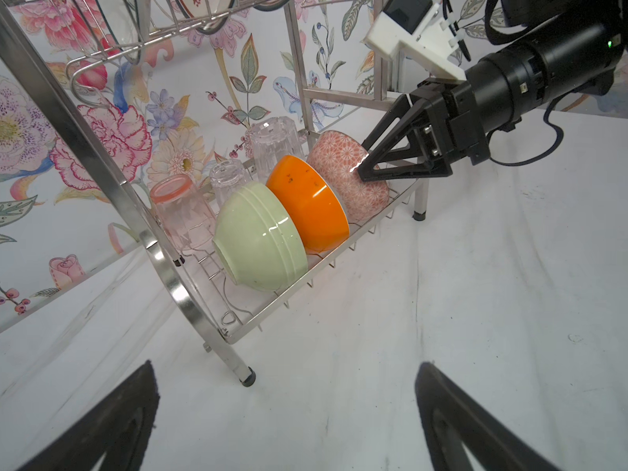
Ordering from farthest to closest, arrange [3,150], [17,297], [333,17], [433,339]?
[333,17] → [17,297] → [3,150] → [433,339]

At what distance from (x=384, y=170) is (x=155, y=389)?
0.812 feet

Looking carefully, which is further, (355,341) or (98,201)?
(98,201)

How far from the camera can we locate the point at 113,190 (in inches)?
7.19

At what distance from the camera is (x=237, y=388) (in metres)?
0.276

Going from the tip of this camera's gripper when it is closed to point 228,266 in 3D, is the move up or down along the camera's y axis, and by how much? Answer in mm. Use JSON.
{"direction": "up", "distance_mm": 21}

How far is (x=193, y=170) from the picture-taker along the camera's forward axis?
1.754 feet

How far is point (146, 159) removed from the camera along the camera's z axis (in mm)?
466

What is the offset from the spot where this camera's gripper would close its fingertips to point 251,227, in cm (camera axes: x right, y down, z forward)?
(-4.7, -5.6, 14.0)

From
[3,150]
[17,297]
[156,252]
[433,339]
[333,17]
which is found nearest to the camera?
[156,252]

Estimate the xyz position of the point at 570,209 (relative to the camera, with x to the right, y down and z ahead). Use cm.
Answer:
(32.8, -3.2, 38.0)

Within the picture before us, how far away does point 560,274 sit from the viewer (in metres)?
0.319

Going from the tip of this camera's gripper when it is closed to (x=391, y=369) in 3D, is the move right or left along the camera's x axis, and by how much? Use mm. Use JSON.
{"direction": "right", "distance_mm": 85}

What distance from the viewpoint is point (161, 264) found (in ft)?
0.662

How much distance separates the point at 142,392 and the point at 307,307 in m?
0.257

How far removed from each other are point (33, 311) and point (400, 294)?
0.601 meters

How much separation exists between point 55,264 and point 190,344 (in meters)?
0.332

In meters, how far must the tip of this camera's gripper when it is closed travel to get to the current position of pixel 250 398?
0.211

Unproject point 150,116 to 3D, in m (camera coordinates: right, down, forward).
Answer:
(-0.297, -0.202, 0.447)

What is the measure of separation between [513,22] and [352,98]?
0.181m

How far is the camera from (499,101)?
0.238 metres

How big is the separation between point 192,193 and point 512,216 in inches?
16.92

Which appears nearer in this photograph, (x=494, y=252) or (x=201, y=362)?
(x=201, y=362)

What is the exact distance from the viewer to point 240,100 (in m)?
0.553

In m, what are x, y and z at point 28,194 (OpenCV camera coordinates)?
(-0.450, -0.060, 0.368)

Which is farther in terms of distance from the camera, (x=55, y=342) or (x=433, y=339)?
(x=55, y=342)

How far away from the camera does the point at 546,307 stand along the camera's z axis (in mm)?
297
